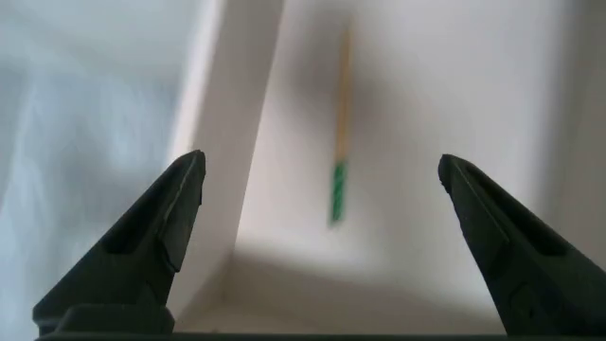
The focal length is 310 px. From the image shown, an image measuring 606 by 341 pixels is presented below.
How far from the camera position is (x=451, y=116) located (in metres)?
0.338

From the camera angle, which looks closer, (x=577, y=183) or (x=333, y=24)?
(x=577, y=183)

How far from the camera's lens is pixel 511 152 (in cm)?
32.3

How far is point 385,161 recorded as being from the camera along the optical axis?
0.354 m

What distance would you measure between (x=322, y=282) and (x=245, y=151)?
0.586 feet

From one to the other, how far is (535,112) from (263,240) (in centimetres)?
32.7

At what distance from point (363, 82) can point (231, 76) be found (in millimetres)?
153

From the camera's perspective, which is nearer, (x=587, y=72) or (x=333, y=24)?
(x=587, y=72)

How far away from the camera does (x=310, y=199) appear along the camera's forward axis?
1.223ft

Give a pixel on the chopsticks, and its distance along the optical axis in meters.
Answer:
[338,142], 0.366 meters

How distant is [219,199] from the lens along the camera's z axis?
321mm

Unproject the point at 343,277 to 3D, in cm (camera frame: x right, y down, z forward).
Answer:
(4.7, 12.6, 36.1)

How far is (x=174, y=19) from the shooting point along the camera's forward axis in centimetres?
34.9

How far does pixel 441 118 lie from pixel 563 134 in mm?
106

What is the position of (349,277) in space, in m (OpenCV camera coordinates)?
(0.054, 0.125, 0.360)

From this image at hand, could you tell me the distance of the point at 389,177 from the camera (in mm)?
352

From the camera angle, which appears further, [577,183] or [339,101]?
[339,101]

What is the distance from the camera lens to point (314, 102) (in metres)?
0.374
